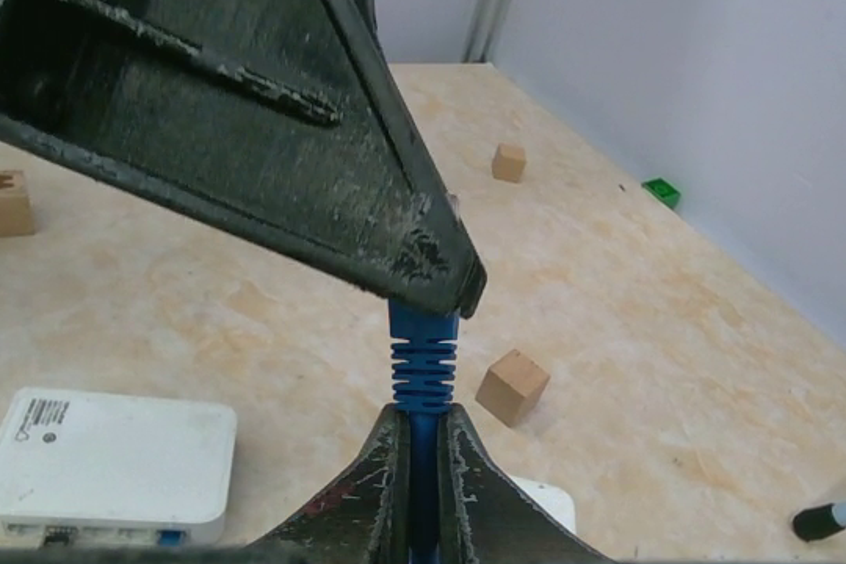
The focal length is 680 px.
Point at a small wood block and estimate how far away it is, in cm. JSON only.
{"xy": [2, 210], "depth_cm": 40.9}
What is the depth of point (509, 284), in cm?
53.1
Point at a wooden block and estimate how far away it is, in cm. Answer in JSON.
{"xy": [514, 383], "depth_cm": 40.8}
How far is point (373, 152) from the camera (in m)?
0.11
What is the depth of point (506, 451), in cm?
40.7
